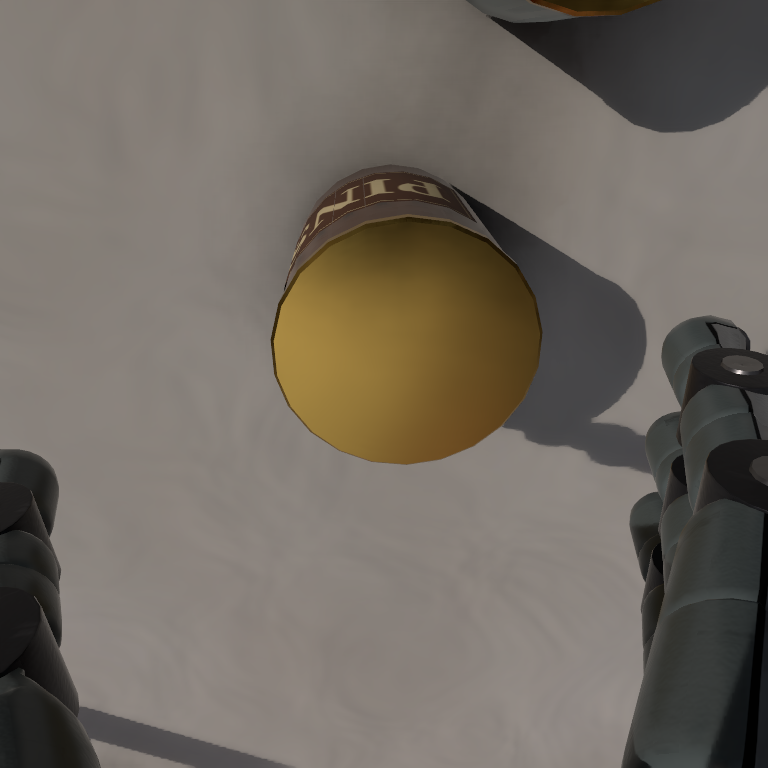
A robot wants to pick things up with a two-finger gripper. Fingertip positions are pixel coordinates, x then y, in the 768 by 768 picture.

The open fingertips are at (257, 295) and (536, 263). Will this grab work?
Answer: Yes

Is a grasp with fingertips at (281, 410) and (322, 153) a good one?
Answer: Yes

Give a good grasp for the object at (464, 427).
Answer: [[266, 337], [535, 288]]

